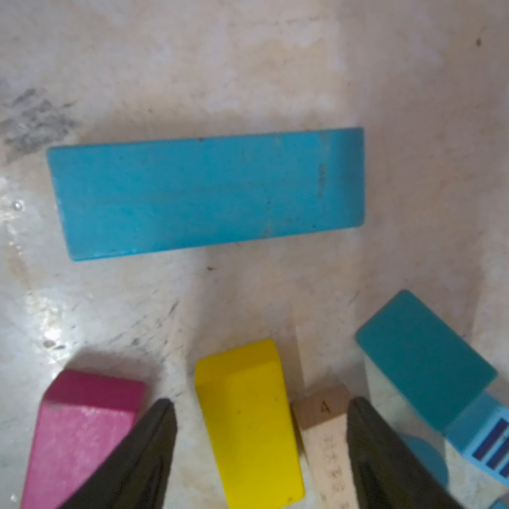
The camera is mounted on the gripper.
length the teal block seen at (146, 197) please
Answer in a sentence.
The estimated length of the teal block seen at (146, 197) is 8.9 centimeters.
